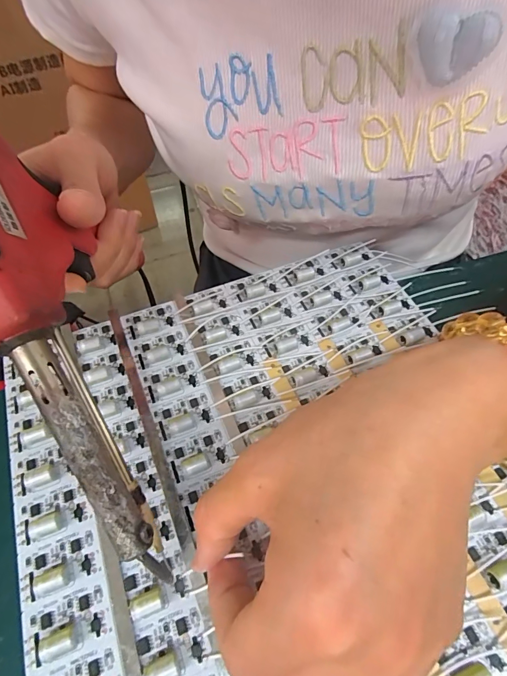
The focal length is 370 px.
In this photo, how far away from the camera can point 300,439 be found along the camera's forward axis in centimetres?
11.5

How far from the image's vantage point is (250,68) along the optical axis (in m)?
0.188

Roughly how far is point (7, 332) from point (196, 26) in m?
0.171

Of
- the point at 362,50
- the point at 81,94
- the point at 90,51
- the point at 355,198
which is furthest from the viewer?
the point at 81,94

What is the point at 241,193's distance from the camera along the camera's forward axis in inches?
9.02

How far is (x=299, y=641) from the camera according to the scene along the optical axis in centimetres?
8.5

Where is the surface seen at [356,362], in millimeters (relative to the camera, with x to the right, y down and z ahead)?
(57, 15, 206)

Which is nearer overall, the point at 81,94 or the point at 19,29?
the point at 81,94

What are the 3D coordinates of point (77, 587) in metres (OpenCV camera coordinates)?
(-0.075, 0.107, 0.149)

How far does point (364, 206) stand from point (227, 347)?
0.381 ft

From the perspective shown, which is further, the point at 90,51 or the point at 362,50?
the point at 90,51

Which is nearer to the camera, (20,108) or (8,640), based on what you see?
(8,640)

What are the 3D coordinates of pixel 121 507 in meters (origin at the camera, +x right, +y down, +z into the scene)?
(-0.047, 0.061, 0.126)

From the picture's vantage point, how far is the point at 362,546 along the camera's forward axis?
0.295ft

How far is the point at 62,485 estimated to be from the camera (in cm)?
17.1

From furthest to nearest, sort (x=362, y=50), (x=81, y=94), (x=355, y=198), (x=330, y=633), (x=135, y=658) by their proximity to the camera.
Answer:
(x=81, y=94)
(x=355, y=198)
(x=362, y=50)
(x=135, y=658)
(x=330, y=633)

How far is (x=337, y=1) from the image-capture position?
164mm

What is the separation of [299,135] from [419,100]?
0.057 m

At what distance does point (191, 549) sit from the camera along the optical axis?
15.7cm

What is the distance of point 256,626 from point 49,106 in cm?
119.3

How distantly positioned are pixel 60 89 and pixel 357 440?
117.9cm

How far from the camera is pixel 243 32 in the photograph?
0.586ft

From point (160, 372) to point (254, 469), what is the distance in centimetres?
10.5
